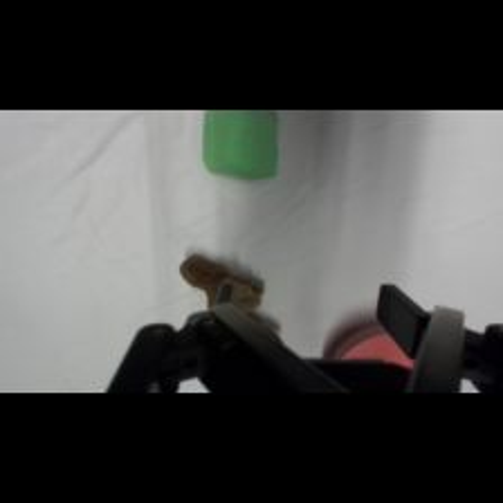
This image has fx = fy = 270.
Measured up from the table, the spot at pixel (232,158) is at 39 mm.
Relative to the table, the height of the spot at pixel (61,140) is 0 mm.
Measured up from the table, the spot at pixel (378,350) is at 31 mm.
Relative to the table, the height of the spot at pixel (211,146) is 18 mm.
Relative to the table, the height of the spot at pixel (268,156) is 15 mm.
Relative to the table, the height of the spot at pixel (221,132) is 29 mm.
